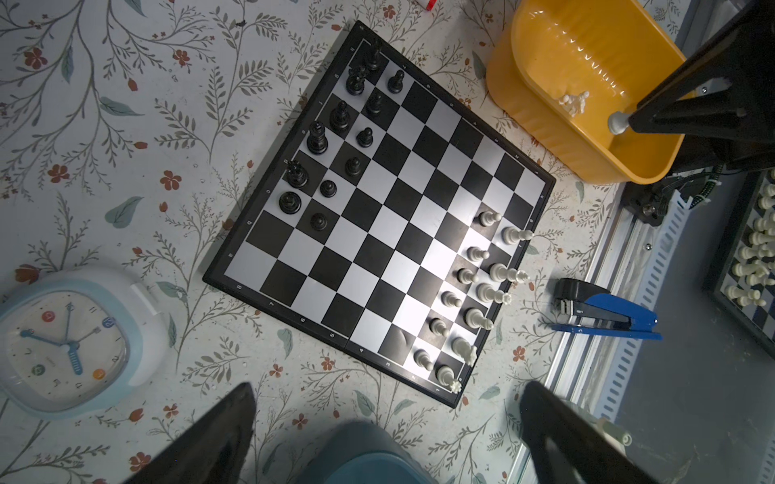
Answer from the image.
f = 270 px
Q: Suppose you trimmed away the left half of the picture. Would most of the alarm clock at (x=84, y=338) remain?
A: no
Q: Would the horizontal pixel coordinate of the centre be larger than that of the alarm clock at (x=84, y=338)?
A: yes
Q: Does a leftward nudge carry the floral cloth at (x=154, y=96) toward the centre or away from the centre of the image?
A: away from the centre
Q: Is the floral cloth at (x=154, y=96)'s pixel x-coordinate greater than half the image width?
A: no
